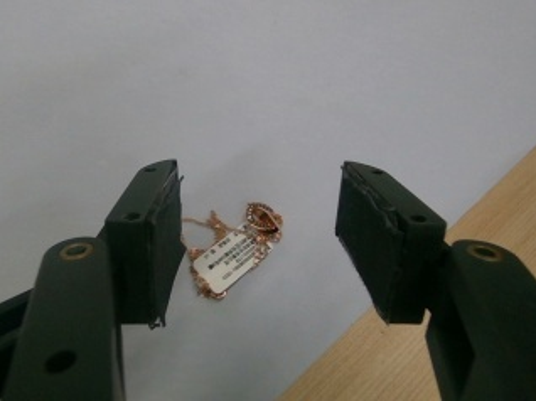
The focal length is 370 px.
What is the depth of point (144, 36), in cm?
16.7
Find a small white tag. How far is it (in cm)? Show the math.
Position in the image: (221, 265)
Endpoints: (204, 279), (253, 240)
Apparent span = sqrt((253 - 204)**2 + (279 - 240)**2) = 63 px
True span ~ 2.4 cm
Depth = focal length * true span / apparent span = 370 * 2.4 / 63 = 14.1 cm
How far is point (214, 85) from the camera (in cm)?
16.7
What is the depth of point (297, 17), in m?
0.194
